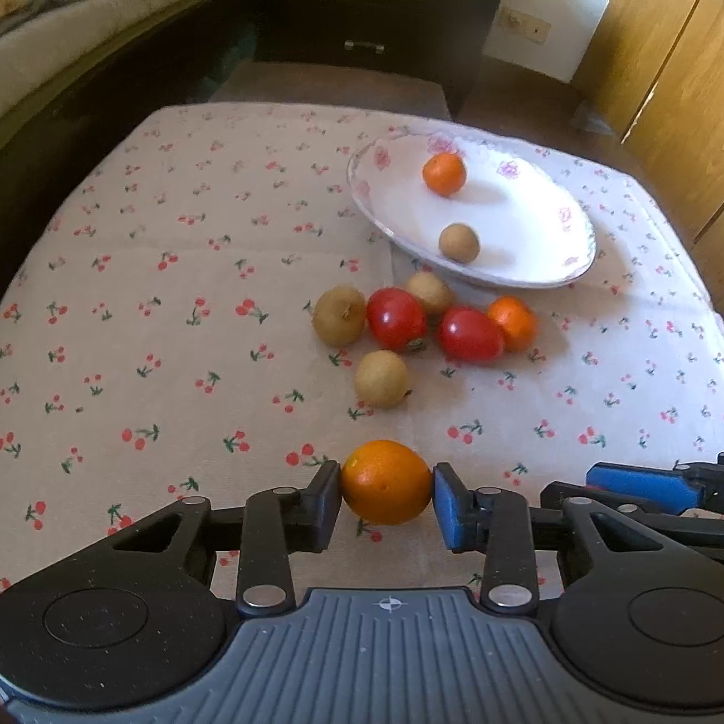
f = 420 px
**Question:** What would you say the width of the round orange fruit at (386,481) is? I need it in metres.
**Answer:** 0.033

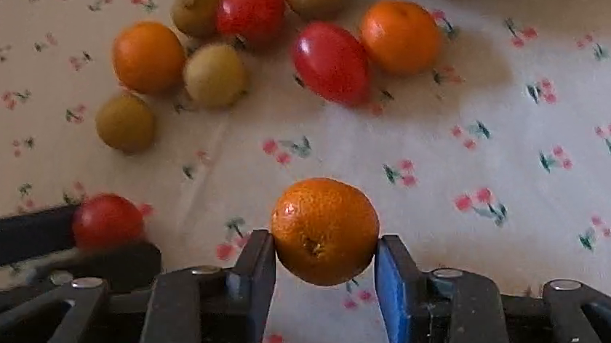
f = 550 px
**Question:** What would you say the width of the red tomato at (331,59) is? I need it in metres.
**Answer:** 0.033

